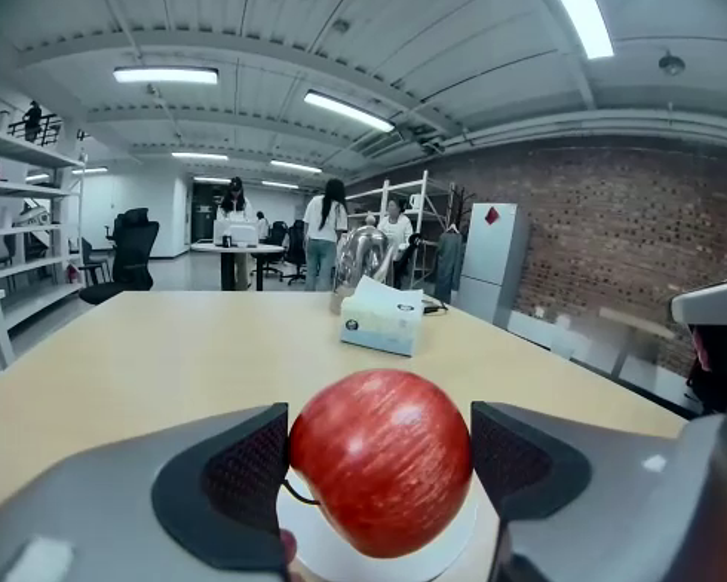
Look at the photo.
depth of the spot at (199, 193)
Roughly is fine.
around 16ft
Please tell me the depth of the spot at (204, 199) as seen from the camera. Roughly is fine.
around 16ft
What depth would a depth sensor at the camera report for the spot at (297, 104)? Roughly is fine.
around 9ft
